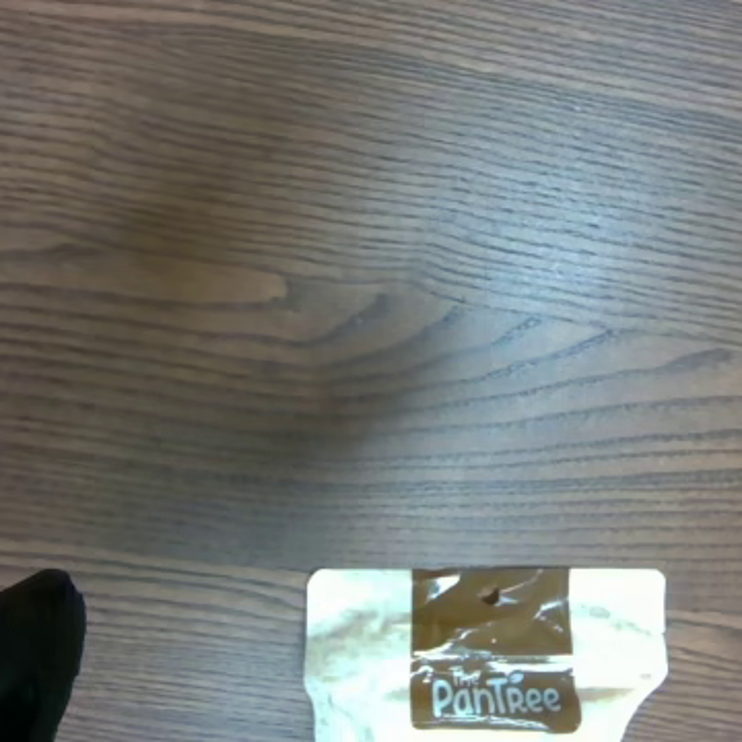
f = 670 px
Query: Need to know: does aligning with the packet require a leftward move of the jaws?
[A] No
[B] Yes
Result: A
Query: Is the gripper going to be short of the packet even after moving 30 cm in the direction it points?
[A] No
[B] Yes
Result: A
